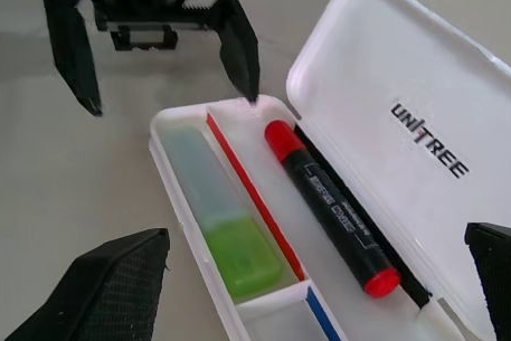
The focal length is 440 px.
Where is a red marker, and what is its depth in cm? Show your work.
Location: (333, 212)
Edges: (316, 217), (344, 197)
Size in the image = √((344 − 316)² + (217 − 197)²) = 34 px
Actual size ≈ 1.8 cm
Distance = focal length × actual size / size in the image = 440 × 1.8 / 34 = 23.3 cm
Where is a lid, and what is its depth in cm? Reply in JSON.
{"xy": [443, 142], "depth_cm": 21.3}
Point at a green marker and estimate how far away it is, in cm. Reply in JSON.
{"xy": [242, 252], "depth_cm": 20.2}
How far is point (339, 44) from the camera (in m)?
0.27
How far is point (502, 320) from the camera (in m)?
0.09
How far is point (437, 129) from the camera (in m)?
0.21
